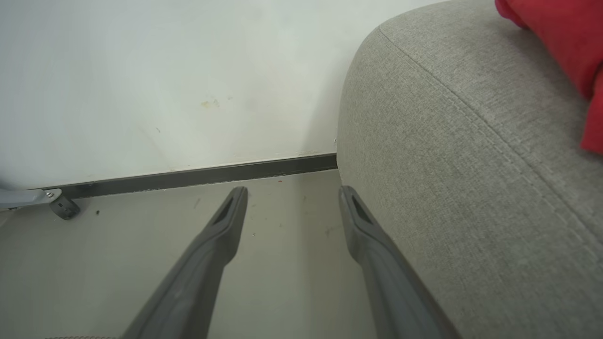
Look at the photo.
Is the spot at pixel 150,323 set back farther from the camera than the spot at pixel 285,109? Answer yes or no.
No

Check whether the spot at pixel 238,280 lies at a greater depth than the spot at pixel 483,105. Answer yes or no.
Yes

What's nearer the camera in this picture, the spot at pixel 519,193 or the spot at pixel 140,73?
The spot at pixel 519,193

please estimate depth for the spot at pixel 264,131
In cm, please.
47.9 centimeters

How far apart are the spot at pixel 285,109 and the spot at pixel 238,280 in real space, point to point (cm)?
33.0 centimeters

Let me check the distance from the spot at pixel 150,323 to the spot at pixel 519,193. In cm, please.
14.1 centimeters

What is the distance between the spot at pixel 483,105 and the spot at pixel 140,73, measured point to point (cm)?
48.2 centimeters

